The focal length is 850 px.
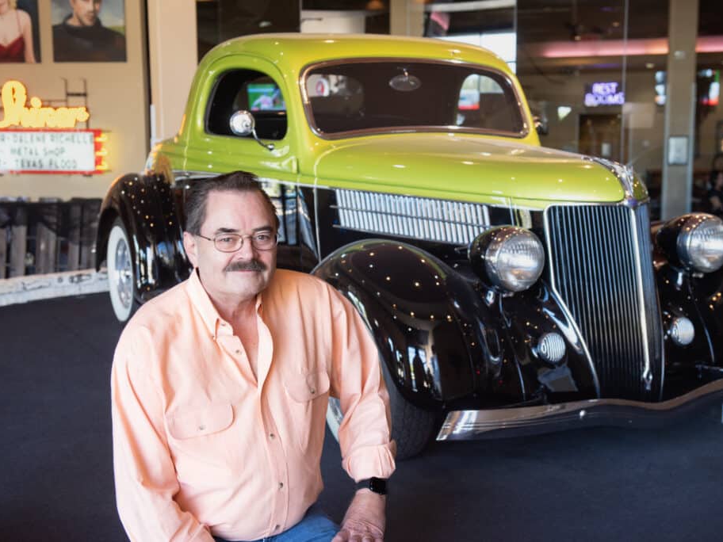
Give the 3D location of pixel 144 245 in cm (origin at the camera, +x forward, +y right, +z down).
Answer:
(479, -122, -14)

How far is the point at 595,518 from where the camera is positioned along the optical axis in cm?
281

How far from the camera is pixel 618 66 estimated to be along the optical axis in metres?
10.3

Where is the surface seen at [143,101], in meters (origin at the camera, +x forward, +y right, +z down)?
(10.86, -2.79, -2.17)

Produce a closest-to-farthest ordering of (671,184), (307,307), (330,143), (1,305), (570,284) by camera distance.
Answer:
(307,307) → (570,284) → (330,143) → (1,305) → (671,184)

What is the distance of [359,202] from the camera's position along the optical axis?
3.83 metres

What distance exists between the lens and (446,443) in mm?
3522

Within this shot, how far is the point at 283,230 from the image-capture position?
166 inches

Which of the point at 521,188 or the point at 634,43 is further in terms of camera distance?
the point at 634,43

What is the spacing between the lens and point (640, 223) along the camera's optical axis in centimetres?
325

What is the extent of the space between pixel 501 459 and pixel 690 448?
78cm

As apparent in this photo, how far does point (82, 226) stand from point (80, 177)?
8.72ft

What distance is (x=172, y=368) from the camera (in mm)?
1741

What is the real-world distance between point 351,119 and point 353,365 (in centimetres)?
246

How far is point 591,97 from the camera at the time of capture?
10.5 metres

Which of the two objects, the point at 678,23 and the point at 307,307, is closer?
the point at 307,307

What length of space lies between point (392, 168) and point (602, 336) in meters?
1.16

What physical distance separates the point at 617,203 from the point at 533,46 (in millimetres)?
8000

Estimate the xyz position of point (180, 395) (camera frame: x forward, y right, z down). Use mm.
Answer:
(1731, -369, 252)

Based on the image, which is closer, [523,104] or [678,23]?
[523,104]

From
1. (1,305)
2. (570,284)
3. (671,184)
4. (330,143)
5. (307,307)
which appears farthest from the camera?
(671,184)

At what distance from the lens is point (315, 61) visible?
4.18 m

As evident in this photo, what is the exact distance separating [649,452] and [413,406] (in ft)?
3.62
